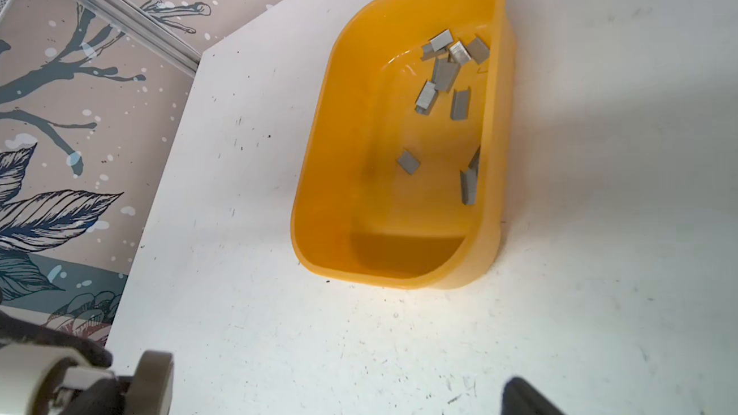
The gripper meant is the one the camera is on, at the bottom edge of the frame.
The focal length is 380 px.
For alignment with the yellow tray at pixel <383, 225>, what lateral step should the arm take? Use mm. Reply in plain English.
About 66 millimeters right.

the depth at the yellow tray at pixel <383, 225>? Use mm. Reply in plain English.
The camera is 338 millimeters from the yellow tray at pixel <383, 225>.

